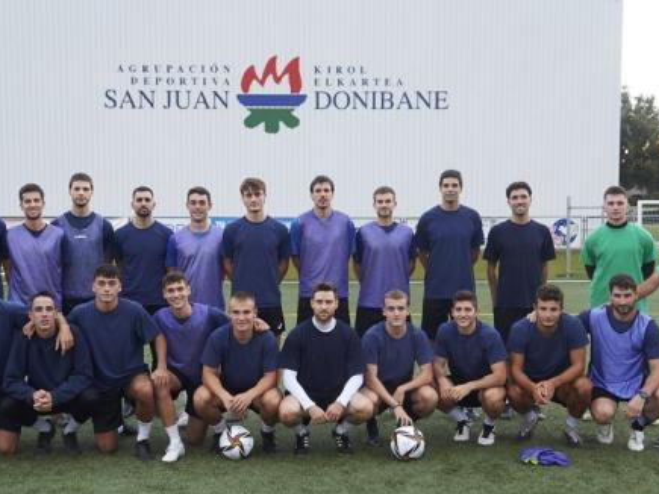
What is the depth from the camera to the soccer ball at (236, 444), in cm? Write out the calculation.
Opposite edges: (235, 423), (235, 460)
True span across the line of sight ≈ 23.0 cm
Span in the image = 460 - 423 = 37 px
Focal length ≈ 800 px
Depth = focal length * true span / span in the image = 800 * 23.0 / 37 = 497.3 cm
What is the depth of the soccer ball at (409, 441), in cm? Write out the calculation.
Opposite edges: (389, 443), (426, 443)
True span across the line of sight ≈ 22.7 cm
Span in the image = 426 - 389 = 37 px
Depth = focal length * true span / span in the image = 800 * 22.7 / 37 = 490.8 cm
